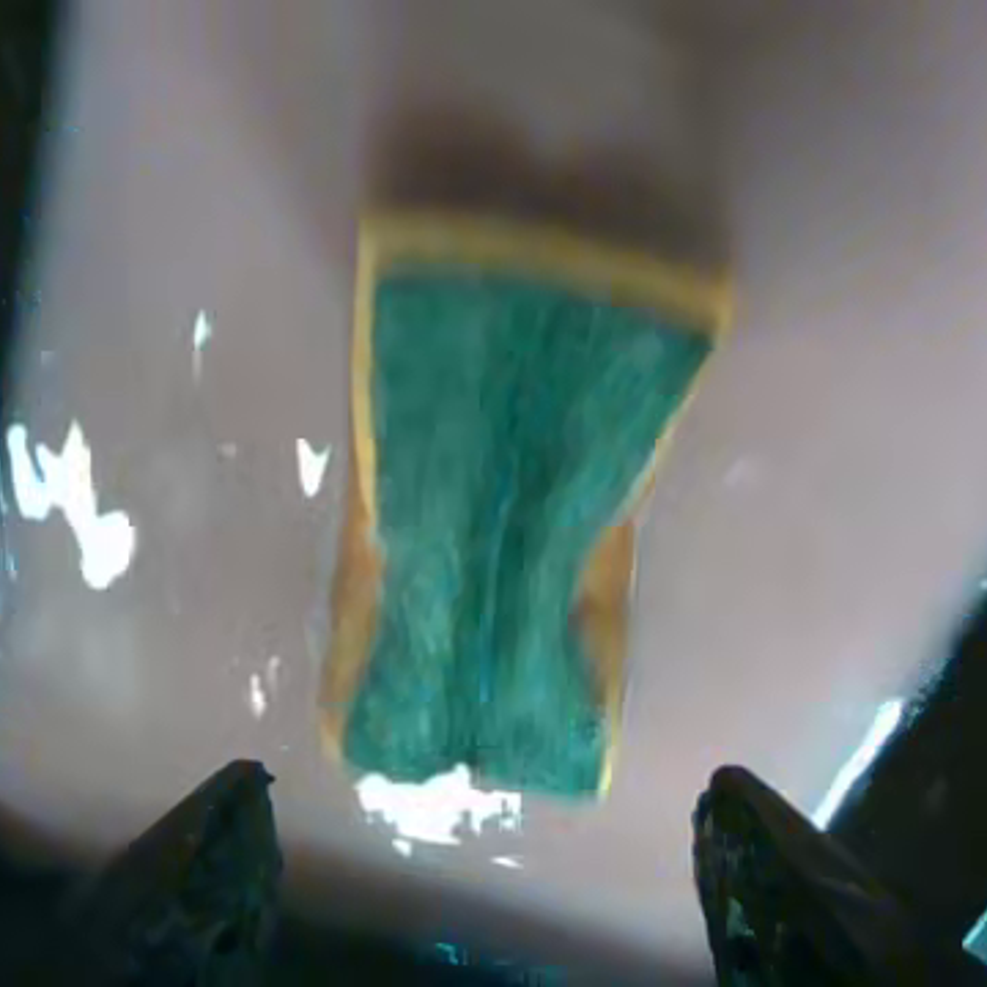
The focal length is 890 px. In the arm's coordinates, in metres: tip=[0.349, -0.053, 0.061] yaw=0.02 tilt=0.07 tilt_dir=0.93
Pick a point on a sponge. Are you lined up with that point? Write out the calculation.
Sponge: at (530, 333)
Where the gripper would land: (469, 637)
Gap right in the picture ≈ 0.007 m
Gap up in the picture ≈ 0.044 m
Picture right, in the arm's axes = (cos(yaw), sin(yaw)) = (cos(0.02), sin(0.02)) = (1.000, 0.020)
Picture up, in the arm's axes = (-sin(yaw), cos(yaw)) = (-0.020, 1.000)
Move = gap right · picture right + gap up · picture up = 0.007 · (1.000, 0.020) + 0.044 · (-0.020, 1.000) = (0.006, 0.044) m
Target = tip + move = (0.349, -0.053) + (0.006, 0.044) = (0.355, -0.009) m
Distance to move = √(0.006² + 0.044²) = 0.044 m
Lined up (within 0.02 m)? 0.044 ≥ 0.02, so no
